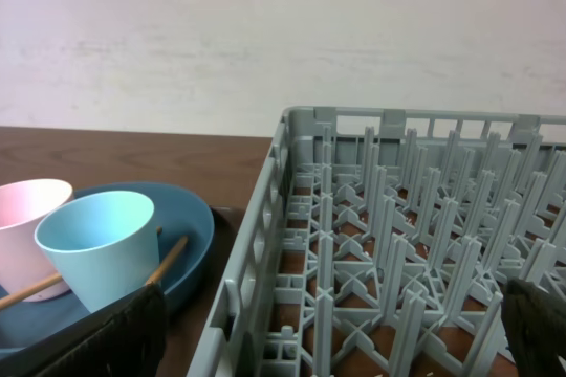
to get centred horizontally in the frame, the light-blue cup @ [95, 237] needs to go right.
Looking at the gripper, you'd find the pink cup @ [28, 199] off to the left in this shot.
